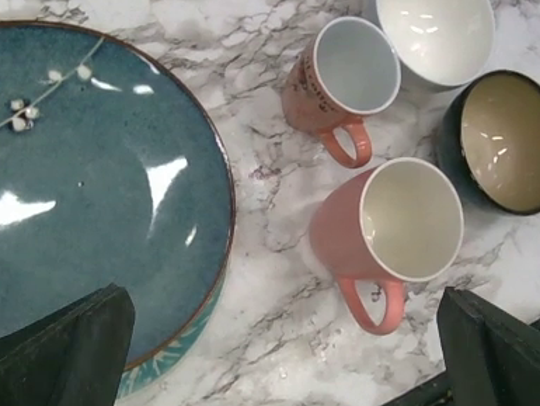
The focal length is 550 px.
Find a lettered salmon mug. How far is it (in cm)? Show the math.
Position in the image: (342, 80)
Opposite edges: (320, 139), (369, 22)
Span in the image = sqrt((369 - 320)^2 + (139 - 22)^2) = 127 px
Physical span ≈ 9.2 cm
Distance from the camera = focal length * physical span / span in the image = 550 * 9.2 / 127 = 39.8 cm
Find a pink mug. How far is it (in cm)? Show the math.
Position in the image: (390, 228)
Opposite edges: (336, 277), (459, 200)
Span in the image = sqrt((459 - 336)^2 + (277 - 200)^2) = 145 px
Physical span ≈ 10.6 cm
Distance from the camera = focal length * physical span / span in the image = 550 * 10.6 / 145 = 40.2 cm
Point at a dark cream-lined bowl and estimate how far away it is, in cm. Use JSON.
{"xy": [502, 148], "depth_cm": 50.3}
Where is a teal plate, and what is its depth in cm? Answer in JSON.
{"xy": [38, 165], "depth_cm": 33.0}
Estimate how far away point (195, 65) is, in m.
0.42
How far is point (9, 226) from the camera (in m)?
0.32
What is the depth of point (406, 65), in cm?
42.2
